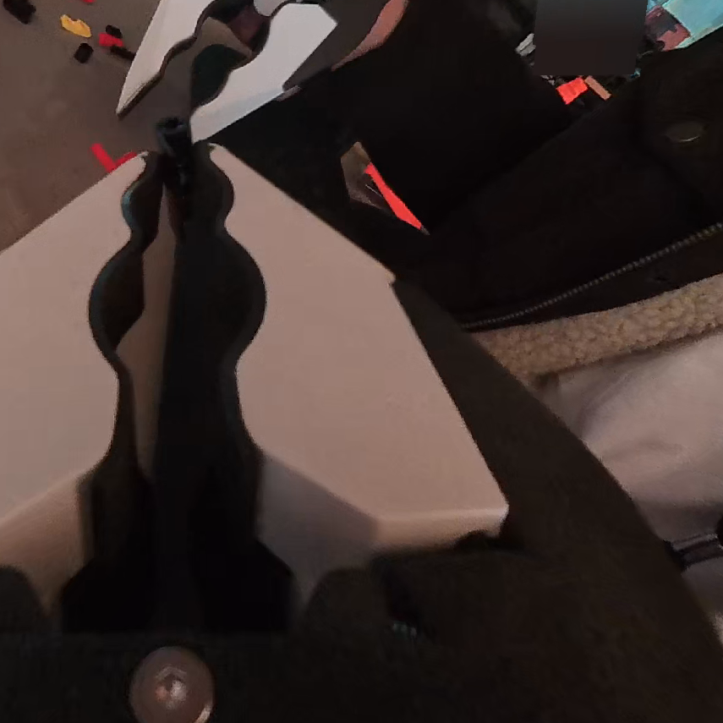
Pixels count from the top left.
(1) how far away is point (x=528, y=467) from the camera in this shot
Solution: 8.1cm, roughly.
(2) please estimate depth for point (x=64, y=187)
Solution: Around 25.1cm.
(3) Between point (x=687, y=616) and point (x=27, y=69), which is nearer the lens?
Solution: point (x=687, y=616)
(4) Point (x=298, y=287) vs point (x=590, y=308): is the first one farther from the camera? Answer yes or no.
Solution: no
